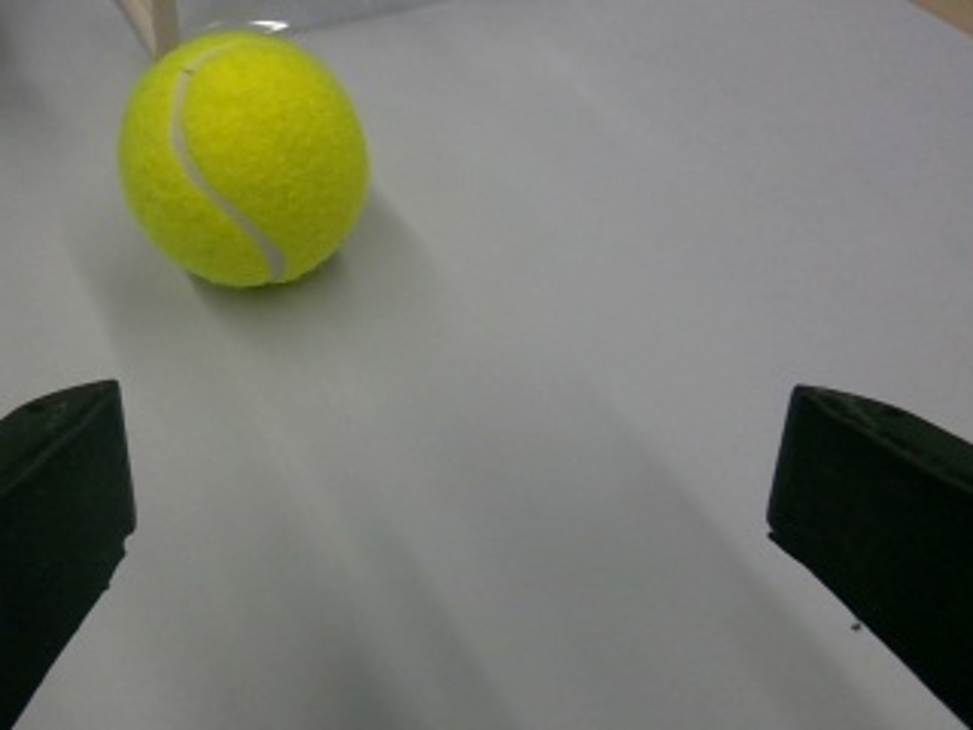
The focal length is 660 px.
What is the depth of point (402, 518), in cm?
16.4
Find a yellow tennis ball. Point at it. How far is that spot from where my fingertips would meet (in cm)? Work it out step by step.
Where the fingertips would meet: at (446, 402), depth ≈ 11.2 cm
Yellow tennis ball: at (241, 144), depth ≈ 15.2 cm
Ahead = object depth - fingertip depth = 15.2 - 11.2 = 4.0 cm
Right of the fingertips ≈ -4.4 cm
Down from the fingertips ≈ -5.7 cm
Straight-line distance = sqrt(ahead^2 + right^2 + down^2) = sqrt(4.0^2 + (-4.4)^2 + (-5.7)^2) = 8.2 cm
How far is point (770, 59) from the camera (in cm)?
28.9
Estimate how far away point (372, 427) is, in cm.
17.7
